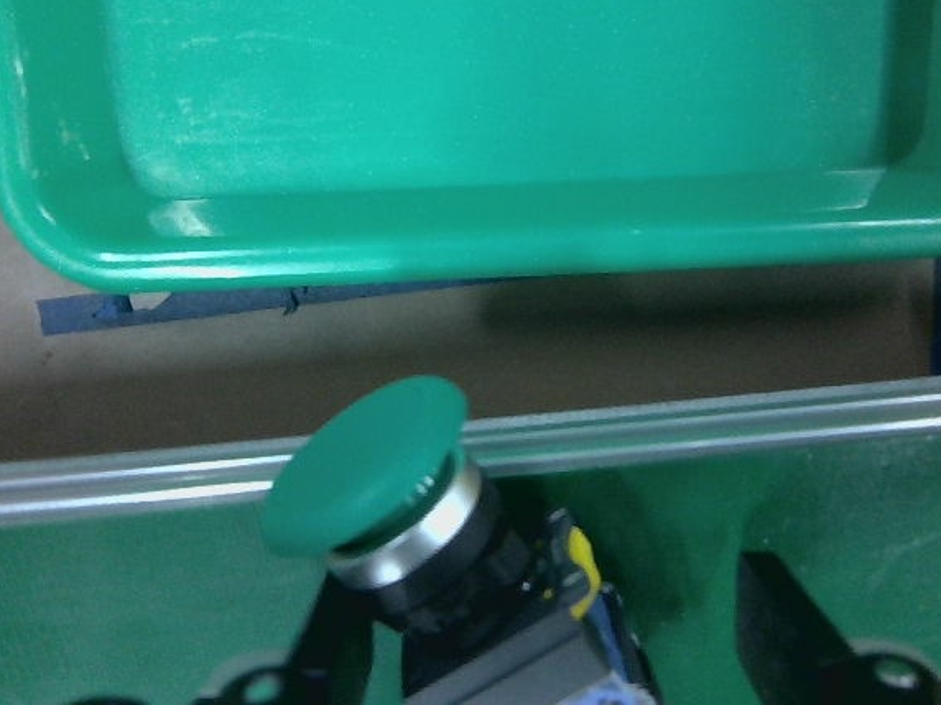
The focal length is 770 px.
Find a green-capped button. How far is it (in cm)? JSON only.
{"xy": [364, 470], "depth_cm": 12.7}
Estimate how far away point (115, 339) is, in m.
0.21
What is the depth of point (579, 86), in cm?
19.8
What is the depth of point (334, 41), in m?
0.19
